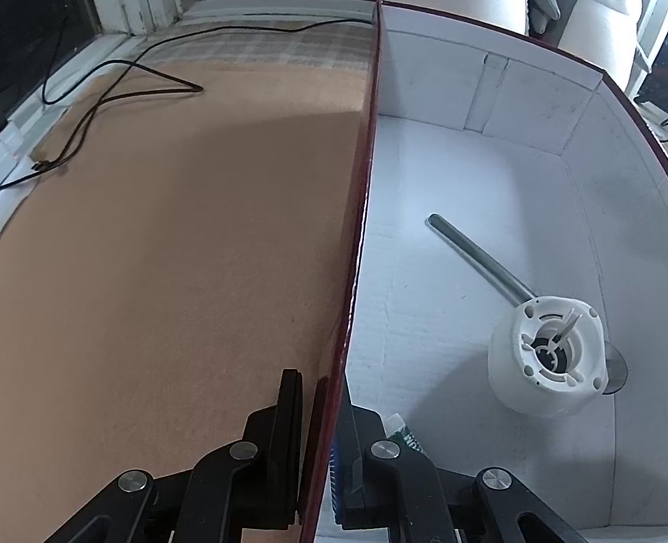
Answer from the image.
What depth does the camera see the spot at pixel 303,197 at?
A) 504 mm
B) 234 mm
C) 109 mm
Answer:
B) 234 mm
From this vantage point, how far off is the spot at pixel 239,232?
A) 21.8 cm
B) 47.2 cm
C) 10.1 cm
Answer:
A) 21.8 cm
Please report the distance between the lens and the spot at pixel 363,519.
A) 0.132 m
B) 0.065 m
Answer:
B) 0.065 m
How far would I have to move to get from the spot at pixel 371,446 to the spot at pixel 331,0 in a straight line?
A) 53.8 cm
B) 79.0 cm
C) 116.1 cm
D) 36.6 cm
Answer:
A) 53.8 cm
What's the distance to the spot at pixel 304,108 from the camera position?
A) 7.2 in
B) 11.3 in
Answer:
B) 11.3 in
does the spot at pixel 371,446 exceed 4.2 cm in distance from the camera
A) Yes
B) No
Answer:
A) Yes
